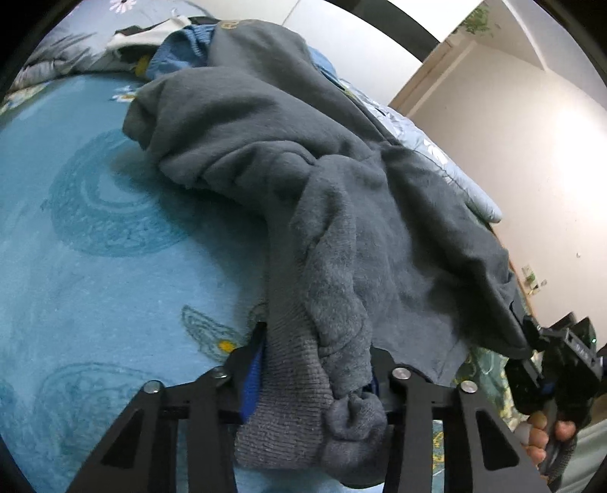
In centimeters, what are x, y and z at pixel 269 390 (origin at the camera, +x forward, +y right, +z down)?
(8.2, -1.5, 4.9)

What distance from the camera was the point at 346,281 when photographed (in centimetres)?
8.8

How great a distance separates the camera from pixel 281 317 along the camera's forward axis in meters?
0.097

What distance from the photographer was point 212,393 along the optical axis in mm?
63

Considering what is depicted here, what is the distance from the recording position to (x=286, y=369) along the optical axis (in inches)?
3.24

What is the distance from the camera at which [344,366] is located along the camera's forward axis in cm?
7.5

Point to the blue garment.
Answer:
[182,57]

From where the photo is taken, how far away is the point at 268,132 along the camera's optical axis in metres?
0.130

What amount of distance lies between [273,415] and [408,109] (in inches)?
152.23

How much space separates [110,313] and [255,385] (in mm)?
91

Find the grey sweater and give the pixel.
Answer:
(304, 159)

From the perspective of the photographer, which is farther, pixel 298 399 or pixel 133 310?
pixel 133 310

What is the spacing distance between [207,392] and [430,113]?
11.801 feet

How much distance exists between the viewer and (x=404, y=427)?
50mm

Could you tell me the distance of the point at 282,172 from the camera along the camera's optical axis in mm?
117

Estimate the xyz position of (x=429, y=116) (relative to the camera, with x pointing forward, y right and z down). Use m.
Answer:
(2.404, 1.677, -2.061)

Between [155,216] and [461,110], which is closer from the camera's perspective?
[155,216]

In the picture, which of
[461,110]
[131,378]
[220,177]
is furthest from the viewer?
[461,110]

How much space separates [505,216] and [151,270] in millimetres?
2388
